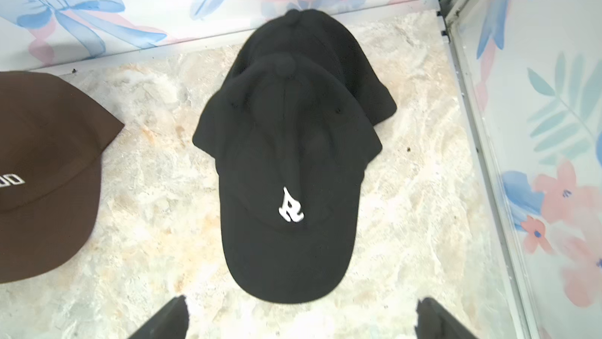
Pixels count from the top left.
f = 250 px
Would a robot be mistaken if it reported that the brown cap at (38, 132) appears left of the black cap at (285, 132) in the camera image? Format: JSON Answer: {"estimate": "no"}
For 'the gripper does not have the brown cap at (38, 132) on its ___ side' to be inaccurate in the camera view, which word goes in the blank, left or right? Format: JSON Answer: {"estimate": "left"}
